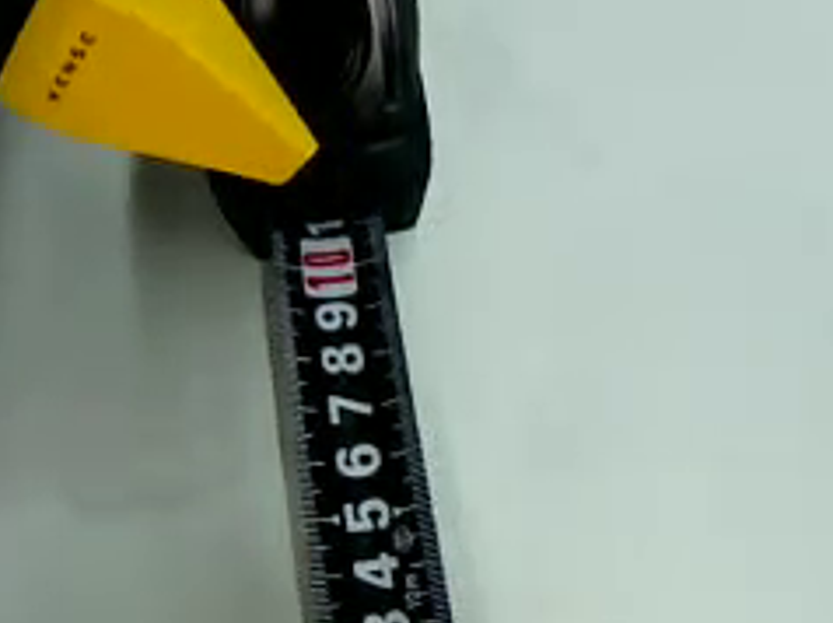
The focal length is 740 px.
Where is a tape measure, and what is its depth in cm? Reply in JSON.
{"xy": [376, 586], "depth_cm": 12.0}
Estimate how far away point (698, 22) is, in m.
0.177
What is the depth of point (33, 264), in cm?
16.0
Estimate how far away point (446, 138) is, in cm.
16.5
